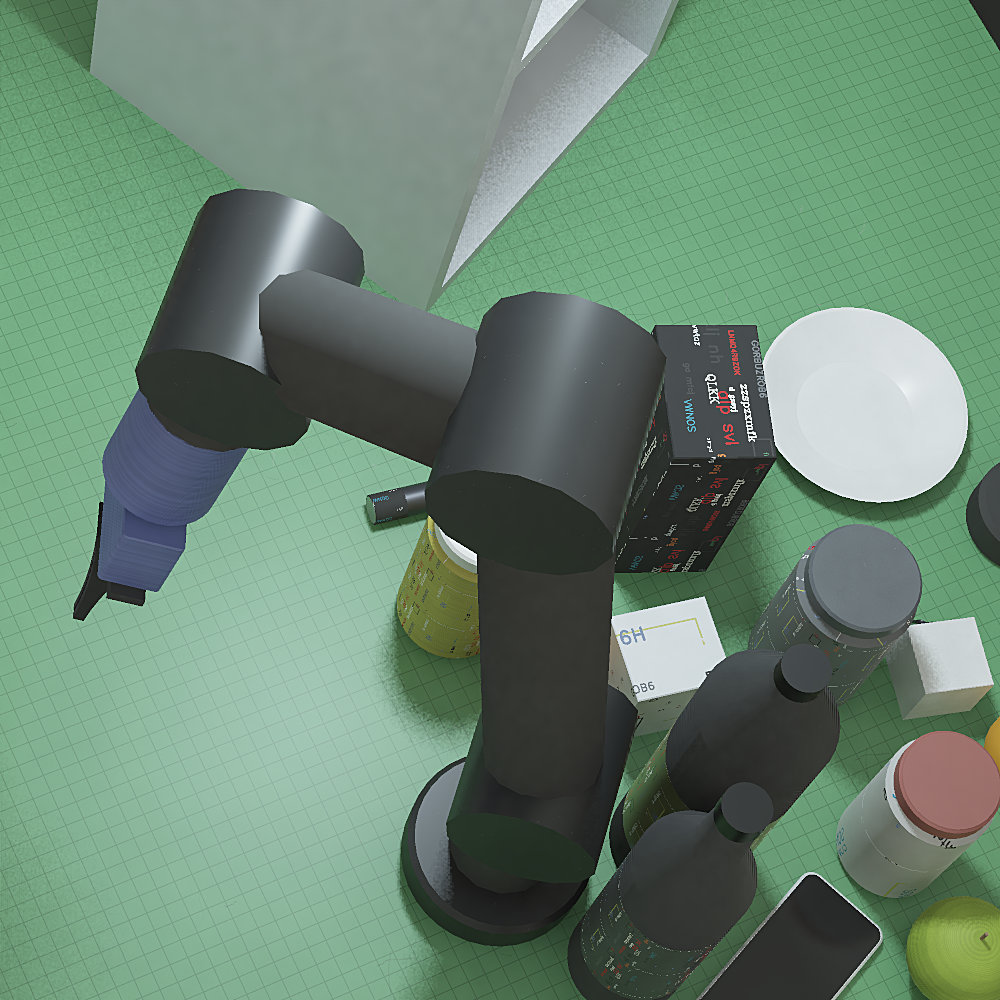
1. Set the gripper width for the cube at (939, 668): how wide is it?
Side to side, the width of the cube at (939, 668) is about 0.07 metres.
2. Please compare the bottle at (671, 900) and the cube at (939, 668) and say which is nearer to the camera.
Between the bottle at (671, 900) and the cube at (939, 668), the one that comes first in depth is the bottle.
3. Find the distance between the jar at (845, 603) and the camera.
The camera's distance to the jar at (845, 603) comes out to 1.85 metres.
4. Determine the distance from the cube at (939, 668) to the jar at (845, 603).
Between the cube at (939, 668) and the jar at (845, 603), the distance is 0.13 metres.
